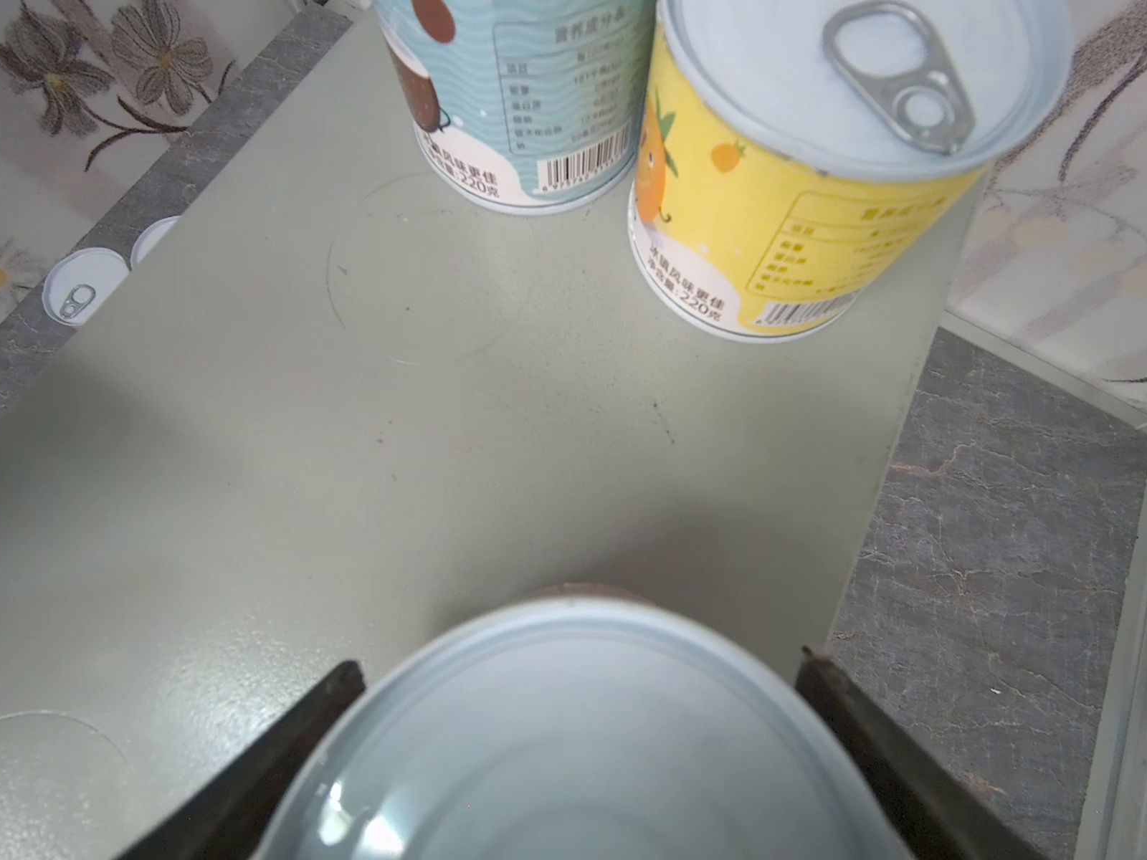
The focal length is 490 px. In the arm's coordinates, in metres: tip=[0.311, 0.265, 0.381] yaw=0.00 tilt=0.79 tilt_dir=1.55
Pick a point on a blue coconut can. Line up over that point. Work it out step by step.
Blue coconut can: at (522, 76)
Where the gripper would land: (575, 672)
Error right in the picture: about -0.011 m
Error up in the picture: about 0.119 m
Picture right, in the arm's axes = (cos(yaw), sin(yaw)) = (cos(0.00), sin(0.00)) = (1.000, 0.000)
Picture up, in the arm's axes = (-sin(yaw), cos(yaw)) = (0.000, 1.000)
Move = error right * picture right + error up * picture up = -0.011 * (1.000, 0.000) + 0.119 * (0.000, 1.000) = (-0.011, 0.119) m
Target = tip + move = (0.311, 0.265) + (-0.011, 0.119) = (0.300, 0.384) m
Distance to move = sqrt((-0.011)^2 + 0.119^2) = 0.120 m
Already lined up (within 0.02 m)? 0.120 >= 0.02, so no
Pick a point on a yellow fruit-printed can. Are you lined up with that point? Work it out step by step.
Yellow fruit-printed can: at (786, 198)
Where the gripper would land: (575, 672)
Error right in the picture: about 0.039 m
Error up in the picture: about 0.082 m
Picture right, in the arm's axes = (cos(yaw), sin(yaw)) = (cos(0.00), sin(0.00)) = (1.000, 0.000)
Picture up, in the arm's axes = (-sin(yaw), cos(yaw)) = (0.000, 1.000)
Move = error right * picture right + error up * picture up = 0.039 * (1.000, 0.000) + 0.082 * (0.000, 1.000) = (0.039, 0.082) m
Target = tip + move = (0.311, 0.265) + (0.039, 0.082) = (0.350, 0.347) m
Distance to move = sqrt(0.039^2 + 0.082^2) = 0.091 m
Lined up (within 0.02 m)? 0.091 >= 0.02, so no
